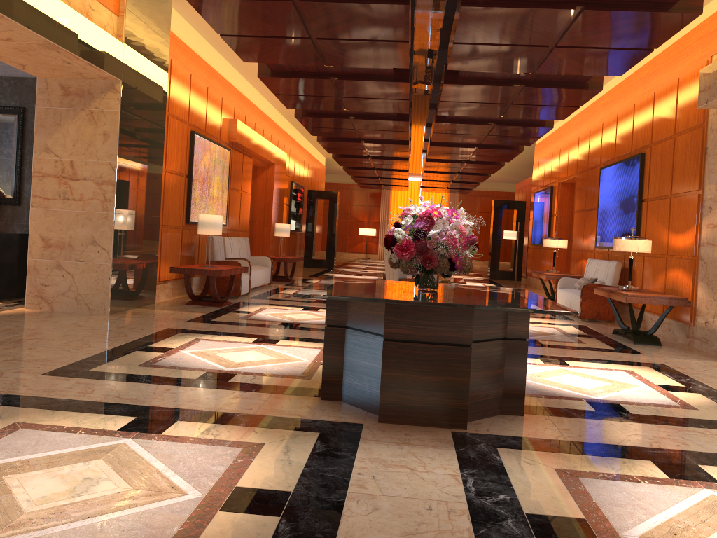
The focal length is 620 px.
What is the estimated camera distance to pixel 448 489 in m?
2.73

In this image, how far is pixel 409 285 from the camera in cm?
465

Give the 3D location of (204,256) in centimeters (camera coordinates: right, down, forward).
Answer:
(-266, 22, 1067)

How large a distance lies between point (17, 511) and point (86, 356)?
9.33 ft

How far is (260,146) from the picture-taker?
44.5 feet

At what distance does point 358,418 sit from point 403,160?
14.1m

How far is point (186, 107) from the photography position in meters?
9.44

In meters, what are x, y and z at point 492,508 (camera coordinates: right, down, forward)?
(0.55, 1.09, 2.56)

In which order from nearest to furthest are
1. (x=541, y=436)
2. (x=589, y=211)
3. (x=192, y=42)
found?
(x=541, y=436)
(x=192, y=42)
(x=589, y=211)

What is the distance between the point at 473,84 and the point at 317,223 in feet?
50.5

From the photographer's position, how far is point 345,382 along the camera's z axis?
159 inches

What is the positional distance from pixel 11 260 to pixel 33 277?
36.3 inches

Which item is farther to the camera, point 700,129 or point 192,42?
point 192,42

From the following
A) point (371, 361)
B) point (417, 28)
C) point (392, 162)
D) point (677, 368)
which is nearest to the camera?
point (371, 361)

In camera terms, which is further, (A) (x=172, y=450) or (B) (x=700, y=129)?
(B) (x=700, y=129)

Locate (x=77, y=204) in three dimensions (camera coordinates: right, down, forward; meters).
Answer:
(-3.30, -0.47, 7.27)

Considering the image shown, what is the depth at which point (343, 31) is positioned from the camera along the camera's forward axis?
6688 millimetres

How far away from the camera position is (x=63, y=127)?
7282 mm

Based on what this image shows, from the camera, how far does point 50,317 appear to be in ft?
22.3

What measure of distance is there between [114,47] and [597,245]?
8445 millimetres

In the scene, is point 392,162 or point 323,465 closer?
point 323,465

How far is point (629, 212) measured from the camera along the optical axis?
31.5 feet

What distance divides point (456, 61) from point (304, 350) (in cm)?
404
